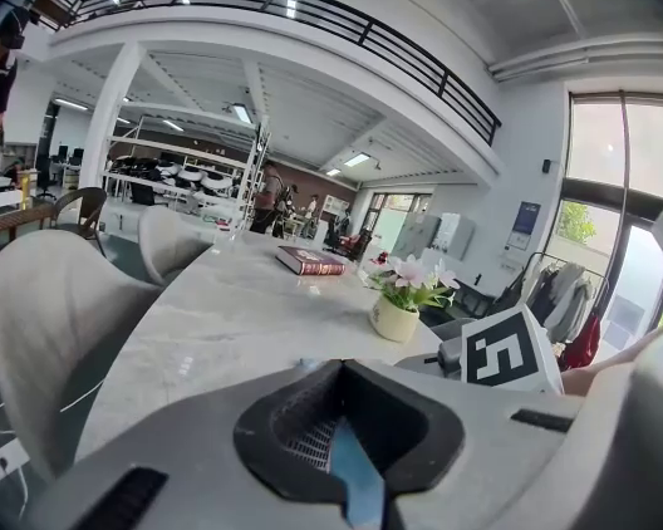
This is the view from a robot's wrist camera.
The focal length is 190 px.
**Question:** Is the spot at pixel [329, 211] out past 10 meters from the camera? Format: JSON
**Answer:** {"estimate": false}

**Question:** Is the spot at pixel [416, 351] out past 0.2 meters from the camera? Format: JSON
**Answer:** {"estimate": true}

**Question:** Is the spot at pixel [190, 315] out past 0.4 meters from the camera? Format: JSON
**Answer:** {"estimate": false}

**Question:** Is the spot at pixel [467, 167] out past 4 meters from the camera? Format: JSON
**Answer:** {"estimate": false}

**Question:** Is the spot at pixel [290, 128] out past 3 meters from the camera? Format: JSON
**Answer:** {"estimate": true}

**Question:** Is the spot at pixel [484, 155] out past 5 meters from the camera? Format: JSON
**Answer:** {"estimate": false}

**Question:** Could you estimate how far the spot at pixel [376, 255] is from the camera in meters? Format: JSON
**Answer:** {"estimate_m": 4.85}

